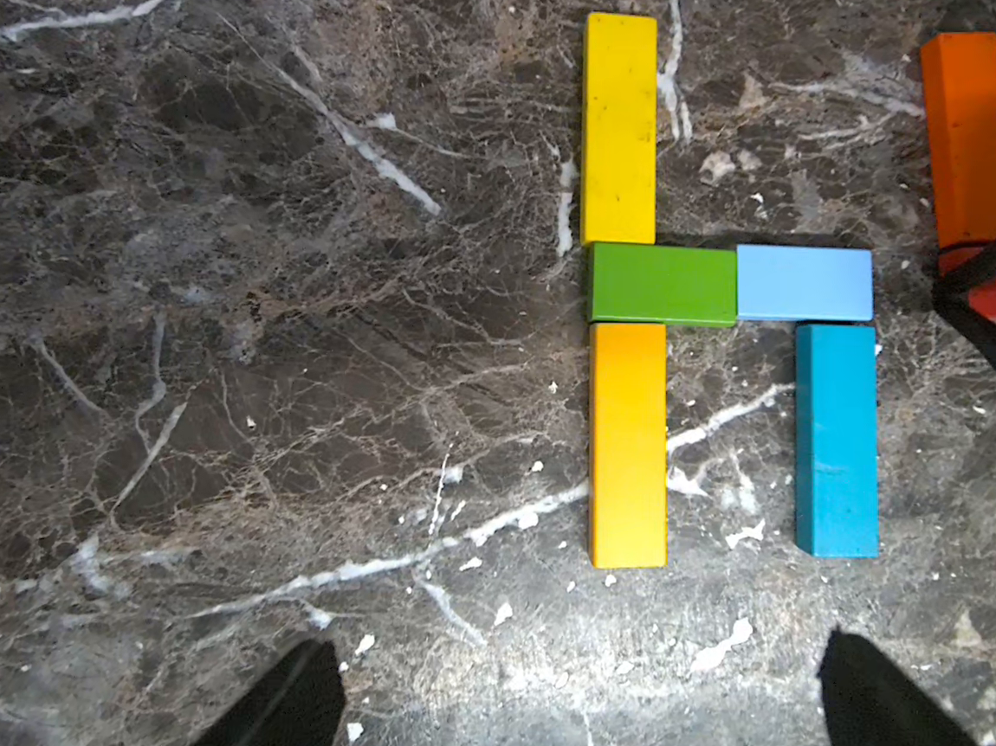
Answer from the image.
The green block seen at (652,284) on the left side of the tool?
No.
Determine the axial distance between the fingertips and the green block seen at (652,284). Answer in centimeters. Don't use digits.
Sixteen centimetres.
